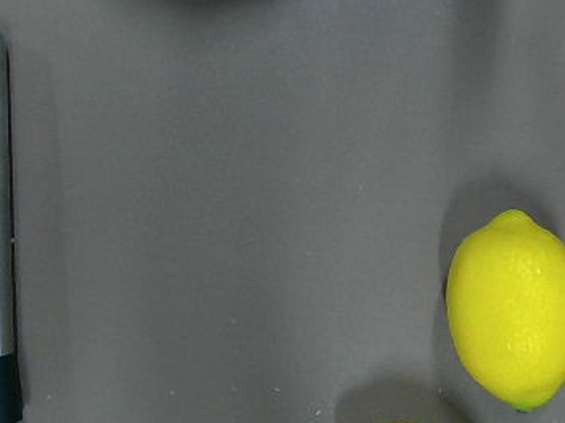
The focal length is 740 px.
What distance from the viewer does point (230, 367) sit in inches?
15.72

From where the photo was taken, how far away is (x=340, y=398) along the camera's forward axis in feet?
1.298

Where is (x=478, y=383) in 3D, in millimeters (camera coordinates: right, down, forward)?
(93, 82, 356)

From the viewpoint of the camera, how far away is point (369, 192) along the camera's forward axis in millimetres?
395

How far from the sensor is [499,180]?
39.1 cm

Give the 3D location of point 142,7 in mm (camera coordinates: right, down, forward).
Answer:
(-76, -111, 402)

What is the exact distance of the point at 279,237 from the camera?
0.398m

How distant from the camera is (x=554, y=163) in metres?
0.389

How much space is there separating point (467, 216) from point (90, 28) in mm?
227

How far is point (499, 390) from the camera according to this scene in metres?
0.343

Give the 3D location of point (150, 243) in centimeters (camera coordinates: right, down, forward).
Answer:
(-7.0, 1.7, 40.2)

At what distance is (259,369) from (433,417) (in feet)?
0.308

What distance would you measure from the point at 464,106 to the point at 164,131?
0.161 meters

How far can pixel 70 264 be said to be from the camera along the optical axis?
15.92 inches

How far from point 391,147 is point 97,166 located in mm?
159

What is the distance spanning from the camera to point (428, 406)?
39.3 cm

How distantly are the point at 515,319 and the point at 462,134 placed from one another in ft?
0.355

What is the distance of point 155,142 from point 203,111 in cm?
3.1
